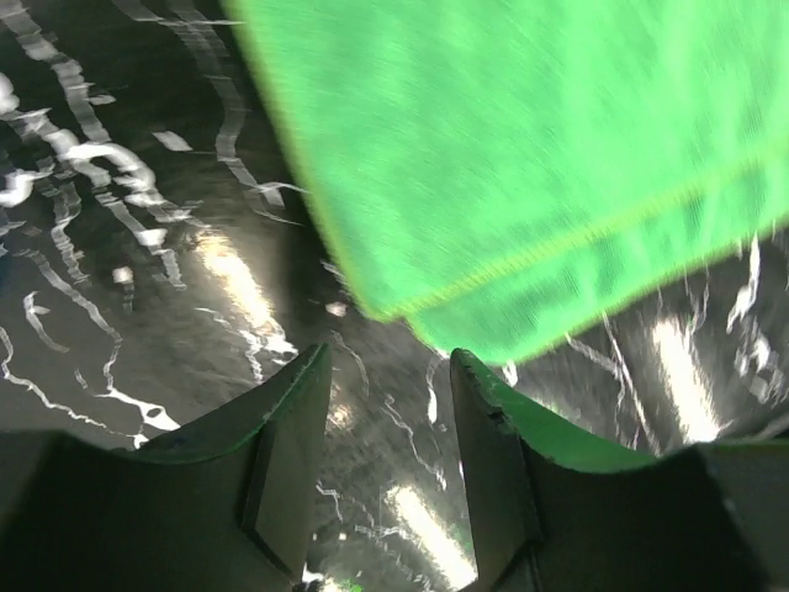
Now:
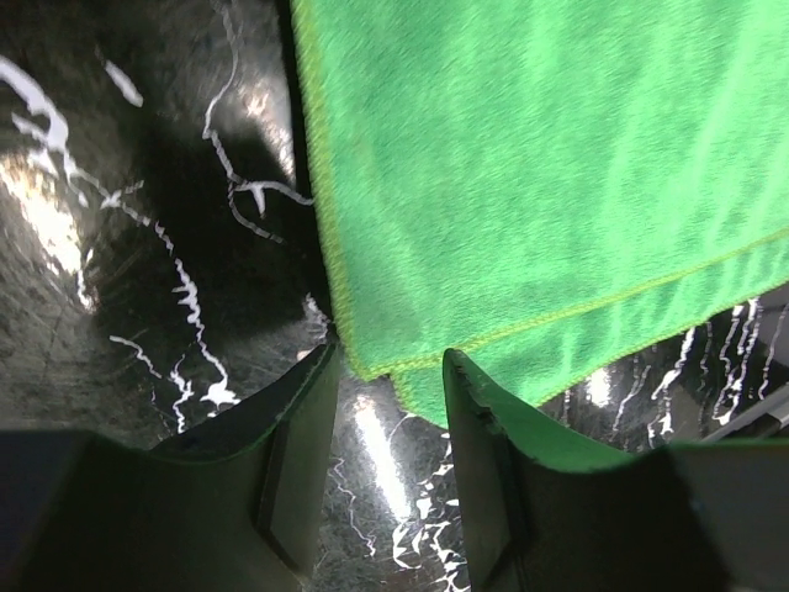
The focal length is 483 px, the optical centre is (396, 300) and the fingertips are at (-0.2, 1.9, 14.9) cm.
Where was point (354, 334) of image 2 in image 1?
[362, 285]
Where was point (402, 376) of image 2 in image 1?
[416, 317]
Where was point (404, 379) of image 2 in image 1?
[419, 319]
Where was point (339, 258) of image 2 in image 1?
[334, 226]
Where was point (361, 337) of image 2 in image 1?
[369, 286]
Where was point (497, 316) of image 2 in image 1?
[492, 256]
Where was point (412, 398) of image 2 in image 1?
[433, 336]
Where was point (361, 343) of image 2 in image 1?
[370, 291]
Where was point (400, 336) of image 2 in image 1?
[402, 282]
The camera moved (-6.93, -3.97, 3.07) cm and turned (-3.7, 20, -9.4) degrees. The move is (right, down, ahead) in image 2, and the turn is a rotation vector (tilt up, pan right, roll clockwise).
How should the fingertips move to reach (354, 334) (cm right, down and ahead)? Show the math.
Match in image 1: (362, 285)
Lens distortion: small
With the camera's turn undone = (362, 285) rotated by (3.7, -20, 9.4) degrees = (187, 230)
Shift in x = 187 − 354 = -167 px
Pixels from centre = 187 − 396 = -209 px
Depth = (focal length × move right − pixels from centre × move ahead) ÷ shift = (483 × (-6.93) − (-209) × 3.07) ÷ (-167) = (-3347.19 − (-641.63)) ÷ (-167) = -2705.56 ÷ (-167) = 16.2 cm
Right of the camera = (x − centre x) × depth ÷ focal length = (354 − 396) × 16.2 ÷ 483 = -1.4 cm
Down from the camera = (y − centre y) × depth ÷ focal length = (334 − 300) × 16.2 ÷ 483 = 1.1 cm
From the fingertips = (right, down, depth) − fingertips = (-1.4, 1.1, 16.2) − (-0.2, 1.9, 14.9) = (-1.2, -0.8, 1.3) cm
If I closed now, would that point be between the fingertips? maybe
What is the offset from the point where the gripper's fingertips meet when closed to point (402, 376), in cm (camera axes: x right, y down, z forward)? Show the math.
Match in image 1: (416, 317)
Lens distortion: small
With the camera's turn undone = (416, 317) rotated by (3.7, -20, 9.4) degrees = (243, 274)
Shift in x = 243 − 402 = -159 px
Pixels from centre = 243 − 396 = -153 px
Depth = (focal length × move right − pixels from centre × move ahead) ÷ shift = (483 × (-6.93) − (-153) × 3.07) ÷ (-159) = (-3347.19 − (-469.71)) ÷ (-159) = -2877.48 ÷ (-159) = 18.1 cm
Right of the camera = (x − centre x) × depth ÷ focal length = (402 − 396) × 18.1 ÷ 483 = 0.2 cm
Down from the camera = (y − centre y) × depth ÷ focal length = (376 − 300) × 18.1 ÷ 483 = 2.8 cm
From the fingertips = (right, down, depth) − fingertips = (0.2, 2.8, 18.1) − (-0.2, 1.9, 14.9) = (0.4, 0.9, 3.2) cm
If I closed now, would that point be between the fingertips? no
